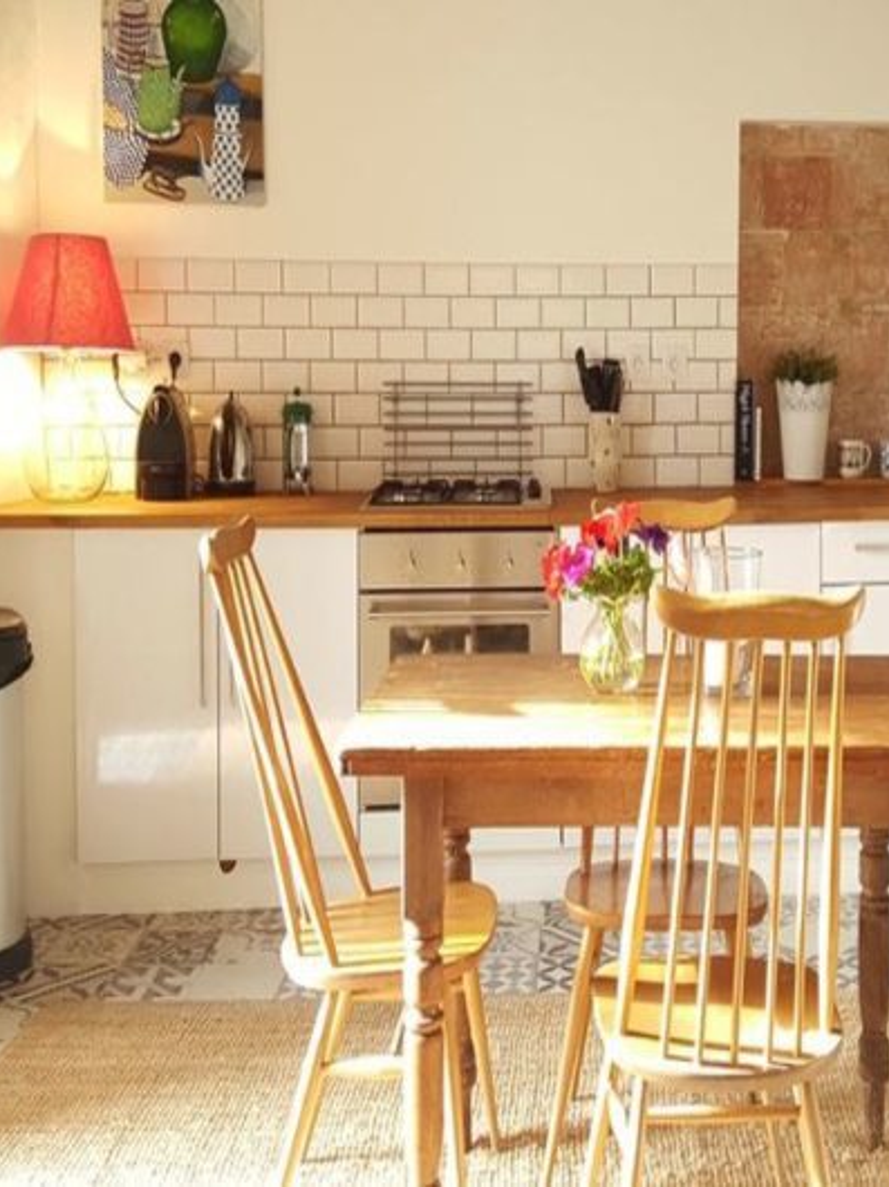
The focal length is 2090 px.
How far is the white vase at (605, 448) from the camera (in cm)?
563.7
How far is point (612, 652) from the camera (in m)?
3.43
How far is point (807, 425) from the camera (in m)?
5.77
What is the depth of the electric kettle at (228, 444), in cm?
549.2
